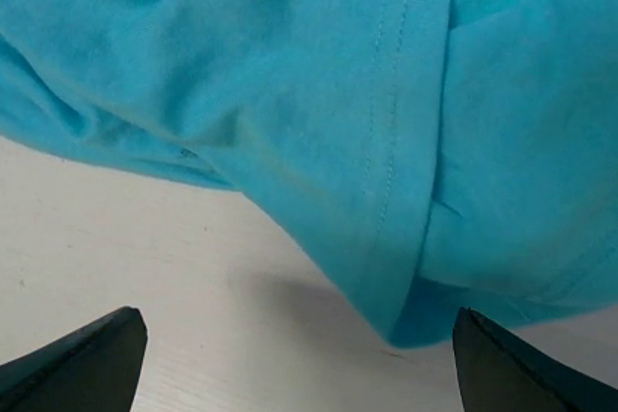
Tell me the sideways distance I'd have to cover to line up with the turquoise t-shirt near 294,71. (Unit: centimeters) 0.2 cm to the left
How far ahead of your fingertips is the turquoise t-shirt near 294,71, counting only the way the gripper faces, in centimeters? About 5.7 cm
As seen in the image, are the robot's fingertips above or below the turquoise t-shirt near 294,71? Below
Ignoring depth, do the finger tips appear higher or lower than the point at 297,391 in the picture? Higher
